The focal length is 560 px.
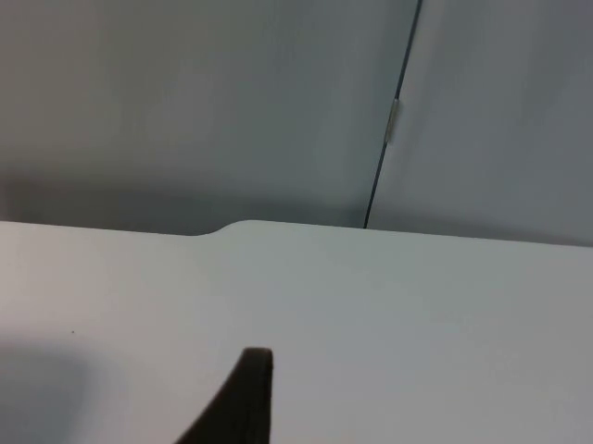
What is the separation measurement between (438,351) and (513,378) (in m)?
0.062

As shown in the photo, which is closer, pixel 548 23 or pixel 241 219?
pixel 548 23

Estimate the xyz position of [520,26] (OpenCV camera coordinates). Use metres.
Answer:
(0.184, -0.174, 0.467)

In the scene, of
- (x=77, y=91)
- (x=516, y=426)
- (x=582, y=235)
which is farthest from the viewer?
(x=582, y=235)

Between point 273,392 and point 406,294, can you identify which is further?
point 406,294

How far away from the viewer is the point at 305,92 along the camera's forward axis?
1.691 ft

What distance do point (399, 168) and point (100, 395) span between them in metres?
0.346

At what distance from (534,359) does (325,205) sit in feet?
0.830

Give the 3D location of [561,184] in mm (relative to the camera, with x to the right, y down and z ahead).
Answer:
(270, -55, 579)

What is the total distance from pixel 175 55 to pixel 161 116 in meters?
0.064

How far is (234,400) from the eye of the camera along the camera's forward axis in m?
0.092

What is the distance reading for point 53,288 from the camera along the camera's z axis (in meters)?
0.497

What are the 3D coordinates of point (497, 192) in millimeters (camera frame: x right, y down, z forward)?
(209, -47, 589)

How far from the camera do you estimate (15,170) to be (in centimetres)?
58.9

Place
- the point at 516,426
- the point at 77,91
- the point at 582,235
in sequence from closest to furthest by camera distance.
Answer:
the point at 516,426, the point at 77,91, the point at 582,235

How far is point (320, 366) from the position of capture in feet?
1.512

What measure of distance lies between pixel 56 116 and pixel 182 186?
137mm

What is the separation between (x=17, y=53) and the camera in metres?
0.497

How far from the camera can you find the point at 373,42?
0.481m

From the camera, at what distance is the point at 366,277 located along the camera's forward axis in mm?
536

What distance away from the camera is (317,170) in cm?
57.8

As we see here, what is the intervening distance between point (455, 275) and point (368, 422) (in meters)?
0.187

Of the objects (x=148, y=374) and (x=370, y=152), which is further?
(x=370, y=152)
